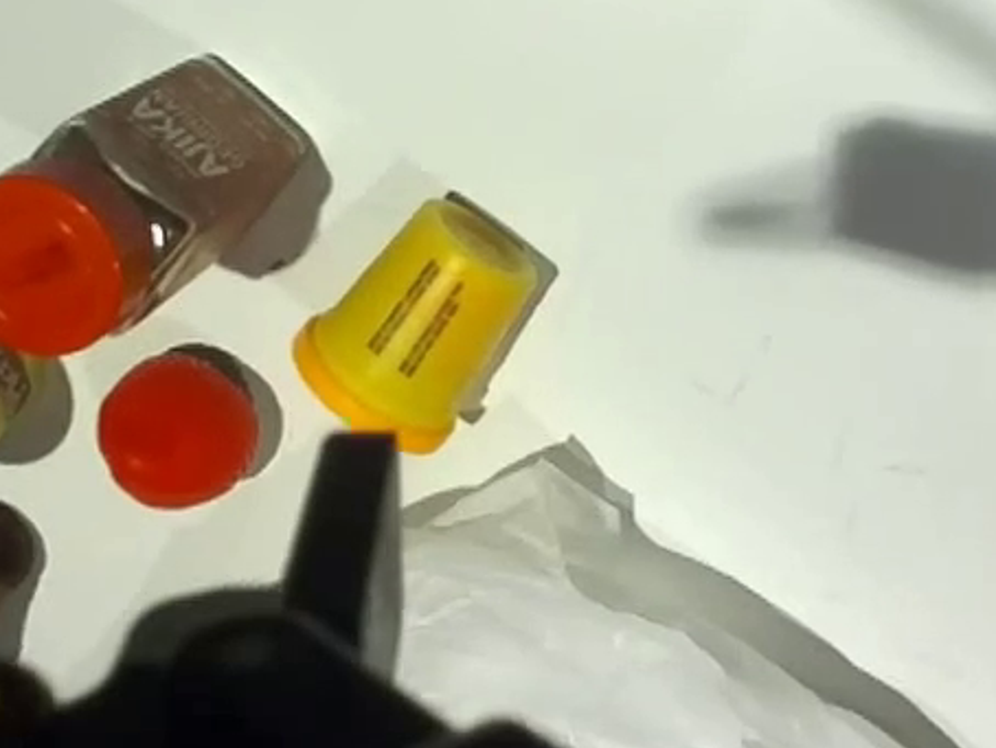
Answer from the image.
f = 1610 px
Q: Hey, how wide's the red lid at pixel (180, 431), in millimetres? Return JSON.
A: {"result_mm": 44}
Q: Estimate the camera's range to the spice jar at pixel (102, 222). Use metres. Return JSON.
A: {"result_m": 0.364}
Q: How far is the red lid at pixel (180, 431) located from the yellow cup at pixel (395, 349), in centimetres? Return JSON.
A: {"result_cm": 8.1}
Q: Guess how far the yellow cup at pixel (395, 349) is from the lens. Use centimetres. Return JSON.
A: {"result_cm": 41.5}
